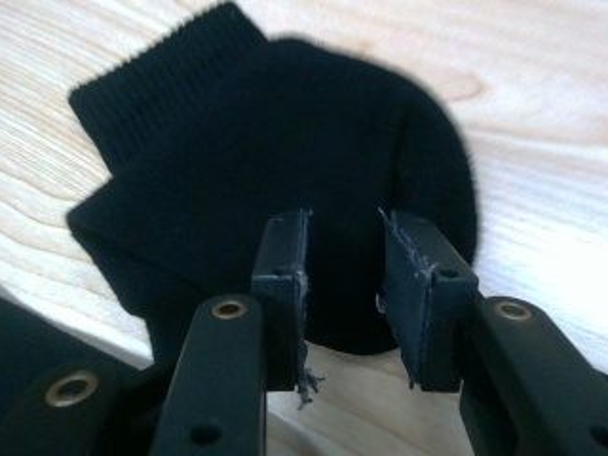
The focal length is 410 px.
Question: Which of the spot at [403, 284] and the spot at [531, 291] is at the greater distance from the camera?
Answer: the spot at [531, 291]

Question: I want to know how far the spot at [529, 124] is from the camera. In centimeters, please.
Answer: 13.3 cm

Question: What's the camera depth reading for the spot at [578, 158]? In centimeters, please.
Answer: 12.8 cm

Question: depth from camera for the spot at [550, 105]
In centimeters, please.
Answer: 13.5 cm

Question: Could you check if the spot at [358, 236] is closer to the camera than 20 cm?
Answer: yes

